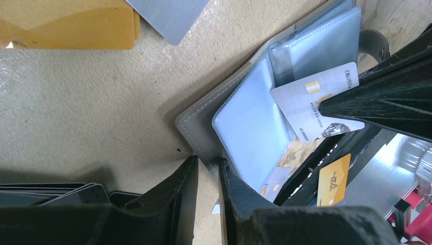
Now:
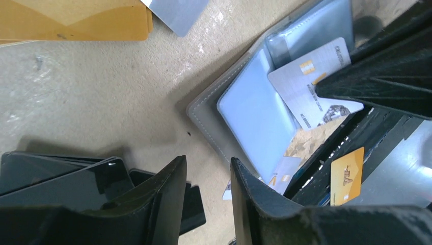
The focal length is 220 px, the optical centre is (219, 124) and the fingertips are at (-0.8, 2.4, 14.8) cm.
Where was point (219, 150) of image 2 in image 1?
[209, 165]
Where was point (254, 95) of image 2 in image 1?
[252, 108]
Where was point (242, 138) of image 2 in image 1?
[233, 150]
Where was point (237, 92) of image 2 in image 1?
[234, 107]
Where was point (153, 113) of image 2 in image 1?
[138, 130]
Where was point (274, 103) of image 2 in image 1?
[270, 115]
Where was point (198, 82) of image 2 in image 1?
[190, 94]
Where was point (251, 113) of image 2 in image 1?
[248, 128]
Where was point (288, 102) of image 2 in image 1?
[289, 117]
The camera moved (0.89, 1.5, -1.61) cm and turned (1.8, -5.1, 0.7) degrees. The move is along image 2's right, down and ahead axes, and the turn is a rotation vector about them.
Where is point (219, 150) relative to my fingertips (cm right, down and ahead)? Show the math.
In image 1: (209, 165)
Lens distortion: small
Without the rotation = (209, 165) rotated by (-1.8, 5.1, -0.7) degrees = (229, 172)
Disparity in y = 172 - 150 = 22 px
Pixels from centre = 172 - 124 = 48 px
Depth = (focal length × move down - pixels from centre × move ahead) / disparity = (220 × 1.5 - 48 × (-1.61)) / 22 = (330 - (-77.28)) / 22 = 407.28 / 22 = 18.5 cm
Right of the camera = (x - centre x) × depth / focal length = (219 - 219) × 18.5 / 220 = 0.0 cm
Down from the camera = (y - centre y) × depth / focal length = (150 - 124) × 18.5 / 220 = 2.2 cm
From the fingertips = (right, down, depth) - fingertips = (0.0, 2.2, 18.5) - (-0.8, 2.4, 14.8) = (0.8, -0.2, 3.7) cm
Between the fingers? no
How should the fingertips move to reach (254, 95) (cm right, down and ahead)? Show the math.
In image 1: (252, 108)
Lens distortion: small
Without the rotation = (252, 108) rotated by (-1.8, 5.1, -0.7) degrees = (272, 114)
Disparity in y = 114 - 95 = 19 px
Pixels from centre = 114 - 124 = -10 px
Depth = (focal length × move down - pixels from centre × move ahead) / disparity = (220 × 1.5 - (-10) × (-1.61)) / 19 = (330 - 16.1) / 19 = 313.9 / 19 = 16.5 cm
Right of the camera = (x - centre x) × depth / focal length = (254 - 219) × 16.5 / 220 = 2.6 cm
Down from the camera = (y - centre y) × depth / focal length = (95 - 124) × 16.5 / 220 = -2.2 cm
From the fingertips = (right, down, depth) - fingertips = (2.6, -2.2, 16.5) - (-0.8, 2.4, 14.8) = (3.4, -4.6, 1.7) cm
Between the fingers? no
